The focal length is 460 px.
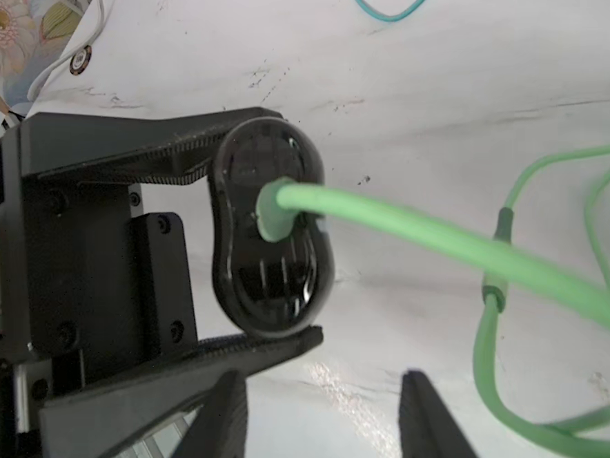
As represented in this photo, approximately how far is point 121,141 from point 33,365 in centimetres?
6.5

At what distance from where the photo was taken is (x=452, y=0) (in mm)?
294

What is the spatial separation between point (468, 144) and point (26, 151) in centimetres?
22.8

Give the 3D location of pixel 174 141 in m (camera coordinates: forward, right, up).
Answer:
(0.144, -0.040, 0.026)

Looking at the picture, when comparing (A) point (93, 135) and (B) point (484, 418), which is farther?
(B) point (484, 418)

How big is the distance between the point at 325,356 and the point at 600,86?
21.9 centimetres

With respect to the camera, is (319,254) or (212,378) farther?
(212,378)

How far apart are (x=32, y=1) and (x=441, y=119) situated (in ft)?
1.94

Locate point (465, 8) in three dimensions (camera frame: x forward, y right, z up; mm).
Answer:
(288, 108, 138)

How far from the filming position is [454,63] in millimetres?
288

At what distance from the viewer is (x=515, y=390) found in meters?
0.25

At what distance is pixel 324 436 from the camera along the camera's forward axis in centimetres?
30.3

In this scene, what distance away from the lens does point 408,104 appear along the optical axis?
11.89 inches

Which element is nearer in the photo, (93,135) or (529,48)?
(93,135)

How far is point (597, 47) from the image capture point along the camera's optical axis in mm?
240

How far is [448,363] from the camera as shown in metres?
0.27

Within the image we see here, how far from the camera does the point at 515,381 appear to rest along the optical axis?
24.6 centimetres
